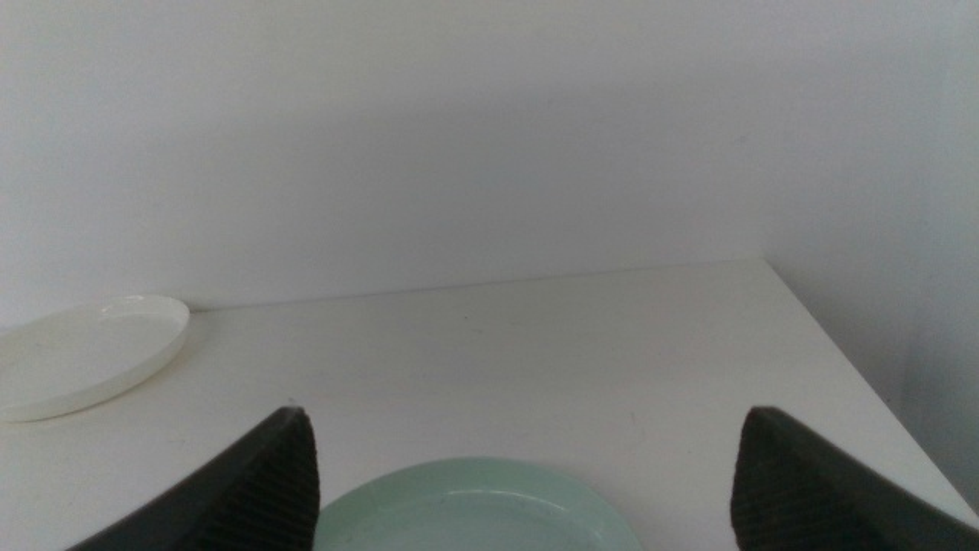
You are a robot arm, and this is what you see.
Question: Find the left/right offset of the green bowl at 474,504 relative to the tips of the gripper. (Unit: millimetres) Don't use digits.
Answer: Thirteen millimetres left.

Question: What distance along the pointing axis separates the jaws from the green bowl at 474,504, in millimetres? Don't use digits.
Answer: Two hundred sixteen millimetres.

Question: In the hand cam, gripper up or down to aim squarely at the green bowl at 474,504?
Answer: Down.

